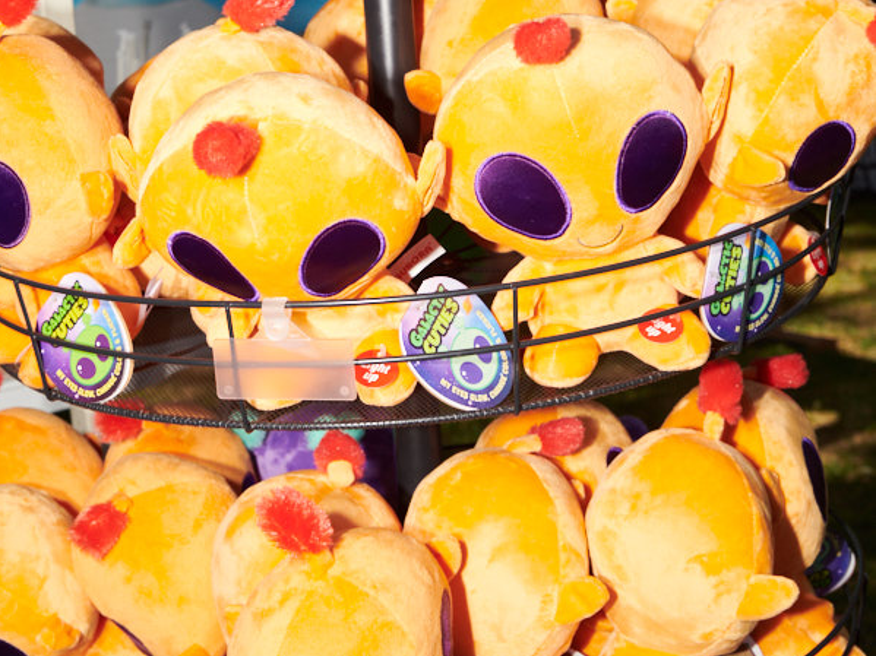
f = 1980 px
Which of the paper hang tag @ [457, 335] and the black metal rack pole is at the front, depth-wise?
paper hang tag

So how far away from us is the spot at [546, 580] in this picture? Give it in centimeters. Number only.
120.4

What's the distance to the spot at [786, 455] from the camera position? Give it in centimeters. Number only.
129.9

